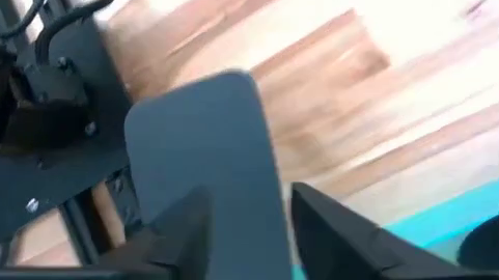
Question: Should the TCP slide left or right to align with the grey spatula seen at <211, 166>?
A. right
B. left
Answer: B.

